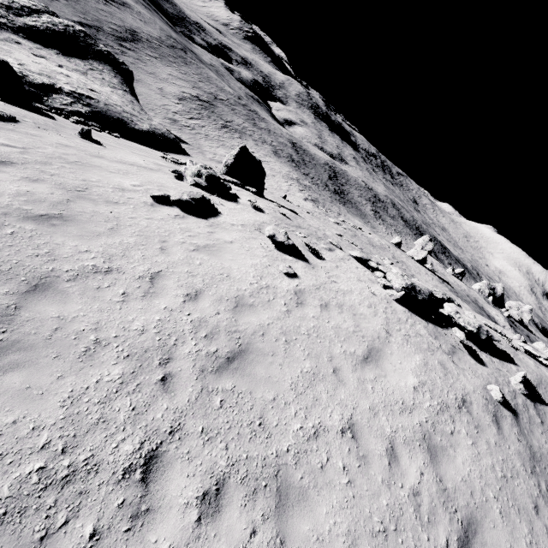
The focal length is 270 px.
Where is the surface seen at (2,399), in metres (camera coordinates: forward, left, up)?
(3.89, 3.86, -1.78)

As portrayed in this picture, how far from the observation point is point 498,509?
6.12 m

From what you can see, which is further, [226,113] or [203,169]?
[226,113]

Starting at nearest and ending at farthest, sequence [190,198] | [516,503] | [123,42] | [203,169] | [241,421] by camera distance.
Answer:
1. [241,421]
2. [516,503]
3. [190,198]
4. [203,169]
5. [123,42]

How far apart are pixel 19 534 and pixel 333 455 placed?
4763 mm

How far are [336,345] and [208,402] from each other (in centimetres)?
408

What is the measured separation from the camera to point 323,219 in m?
29.6

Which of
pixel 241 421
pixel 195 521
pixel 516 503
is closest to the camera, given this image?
pixel 195 521

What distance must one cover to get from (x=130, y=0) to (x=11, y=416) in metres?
116

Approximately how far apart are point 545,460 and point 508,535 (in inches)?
140

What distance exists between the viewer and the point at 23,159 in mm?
8516

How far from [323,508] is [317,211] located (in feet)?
104

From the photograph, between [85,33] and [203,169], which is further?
[85,33]

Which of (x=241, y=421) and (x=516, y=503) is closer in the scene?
(x=241, y=421)

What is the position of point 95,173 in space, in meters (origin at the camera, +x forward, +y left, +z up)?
(9.80, 6.38, 3.60)

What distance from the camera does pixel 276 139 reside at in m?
70.7

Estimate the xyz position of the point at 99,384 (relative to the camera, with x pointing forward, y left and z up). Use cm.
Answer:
(461, 293, -187)

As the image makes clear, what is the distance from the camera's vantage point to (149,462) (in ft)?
13.6

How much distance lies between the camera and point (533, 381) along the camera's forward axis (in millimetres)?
10570

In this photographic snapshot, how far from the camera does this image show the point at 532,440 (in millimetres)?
8203

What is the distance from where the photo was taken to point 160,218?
9.23m

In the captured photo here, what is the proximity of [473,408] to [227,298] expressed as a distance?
7.78 meters

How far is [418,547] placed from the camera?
502cm
